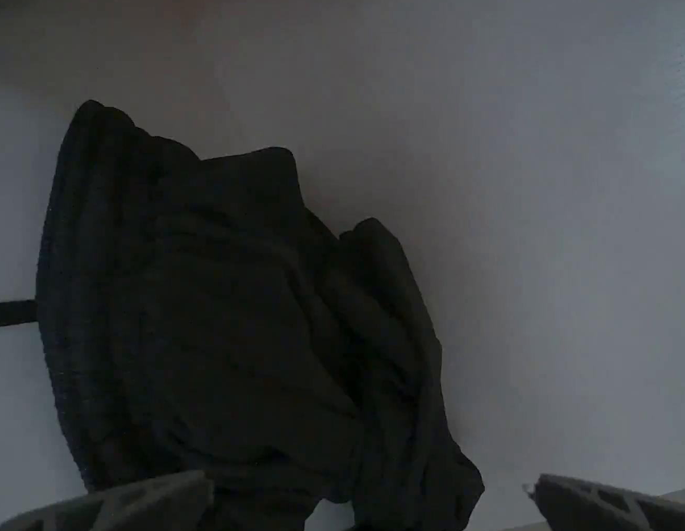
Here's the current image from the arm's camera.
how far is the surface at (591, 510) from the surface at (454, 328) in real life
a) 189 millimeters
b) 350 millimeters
b
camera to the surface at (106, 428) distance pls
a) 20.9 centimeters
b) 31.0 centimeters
a
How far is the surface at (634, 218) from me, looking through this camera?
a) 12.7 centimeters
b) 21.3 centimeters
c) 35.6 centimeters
c
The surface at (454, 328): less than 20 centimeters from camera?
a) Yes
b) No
b
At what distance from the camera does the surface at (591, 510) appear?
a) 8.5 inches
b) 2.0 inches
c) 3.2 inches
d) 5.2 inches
c
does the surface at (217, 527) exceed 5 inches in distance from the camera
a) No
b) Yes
b
